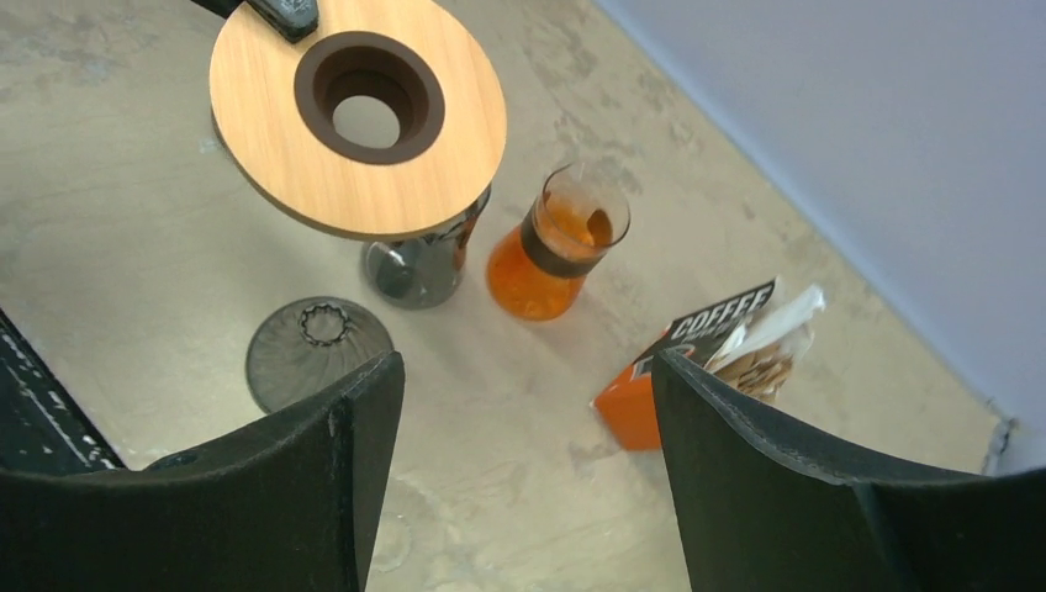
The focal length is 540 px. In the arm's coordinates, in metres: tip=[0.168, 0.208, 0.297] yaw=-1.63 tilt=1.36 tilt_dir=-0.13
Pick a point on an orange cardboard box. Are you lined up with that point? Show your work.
Orange cardboard box: pixel (637, 419)
Spot straight below the gripper: (409, 489)
Gap right in the image ≈ 0.170 m
Gap up in the image ≈ 0.053 m
Image right, in the arm's axes = (cos(yaw), sin(yaw)) = (cos(-1.63), sin(-1.63)) = (-0.059, -0.998)
Image up, in the arm's axes = (-sin(yaw), cos(yaw)) = (0.998, -0.059)
Move = gap right × image right + gap up × image up = 0.170 × (-0.059, -0.998) + 0.053 × (0.998, -0.059) = (0.043, -0.173) m
Target = tip + move = (0.168, 0.208) + (0.043, -0.173) = (0.211, 0.035) m
Distance to move = √(0.043² + (-0.173)²) = 0.178 m
Lined up (within 0.02 m)? 0.178 ≥ 0.02, so no
